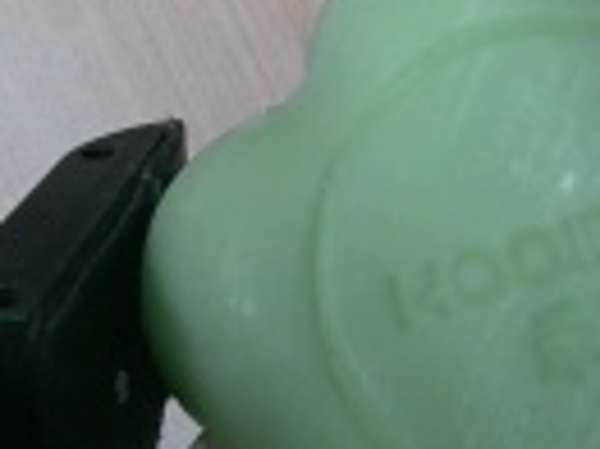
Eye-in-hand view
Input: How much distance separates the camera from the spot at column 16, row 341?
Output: 0.068 m
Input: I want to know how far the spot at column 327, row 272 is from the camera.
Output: 0.071 m
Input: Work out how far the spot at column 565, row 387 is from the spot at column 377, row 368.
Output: 0.013 m
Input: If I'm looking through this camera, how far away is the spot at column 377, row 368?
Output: 0.069 m
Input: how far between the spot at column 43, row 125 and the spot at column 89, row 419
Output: 0.128 m
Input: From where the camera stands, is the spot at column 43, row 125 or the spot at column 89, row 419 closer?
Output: The spot at column 89, row 419
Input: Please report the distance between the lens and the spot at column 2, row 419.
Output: 0.070 m
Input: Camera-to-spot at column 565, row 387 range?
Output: 0.066 m
